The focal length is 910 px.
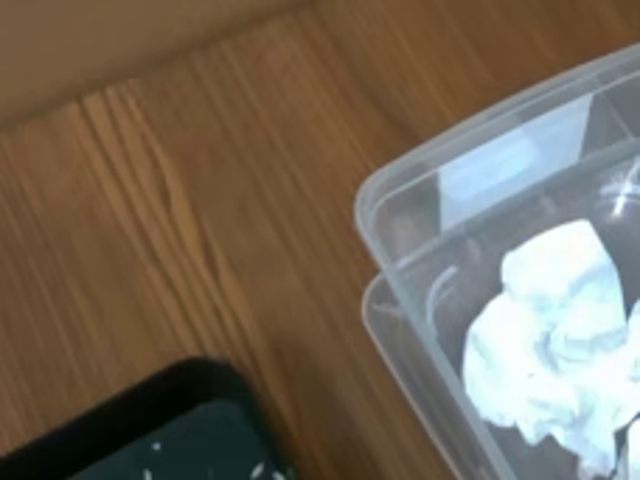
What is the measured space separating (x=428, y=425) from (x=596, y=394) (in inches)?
3.31

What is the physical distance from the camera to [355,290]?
476mm

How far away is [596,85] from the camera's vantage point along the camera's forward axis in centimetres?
40.4

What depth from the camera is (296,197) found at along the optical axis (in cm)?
49.9

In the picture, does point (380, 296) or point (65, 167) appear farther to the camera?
point (65, 167)

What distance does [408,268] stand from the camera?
0.46m

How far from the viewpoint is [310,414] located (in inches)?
17.83

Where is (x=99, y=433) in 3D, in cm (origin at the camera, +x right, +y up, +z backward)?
(-9.7, -8.9, -44.1)

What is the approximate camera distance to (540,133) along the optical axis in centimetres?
41.8

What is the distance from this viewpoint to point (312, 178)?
0.50 m

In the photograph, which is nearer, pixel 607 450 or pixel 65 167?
pixel 607 450

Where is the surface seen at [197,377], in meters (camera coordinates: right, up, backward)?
(-0.055, -0.065, -0.446)

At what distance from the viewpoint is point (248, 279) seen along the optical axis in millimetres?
483

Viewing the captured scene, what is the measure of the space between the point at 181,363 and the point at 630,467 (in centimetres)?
21.5

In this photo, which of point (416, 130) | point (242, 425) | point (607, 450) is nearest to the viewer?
point (607, 450)

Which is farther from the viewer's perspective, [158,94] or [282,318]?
[158,94]

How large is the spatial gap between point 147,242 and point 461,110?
0.592 ft

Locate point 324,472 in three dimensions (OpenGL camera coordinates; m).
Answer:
(0.003, -0.112, -0.441)

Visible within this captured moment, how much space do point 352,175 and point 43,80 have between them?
160 millimetres

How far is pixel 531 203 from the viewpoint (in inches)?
18.55

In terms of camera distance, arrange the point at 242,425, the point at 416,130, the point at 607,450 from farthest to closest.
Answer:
the point at 416,130, the point at 242,425, the point at 607,450

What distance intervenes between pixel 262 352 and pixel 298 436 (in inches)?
1.84

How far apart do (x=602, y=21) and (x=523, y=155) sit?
0.488ft
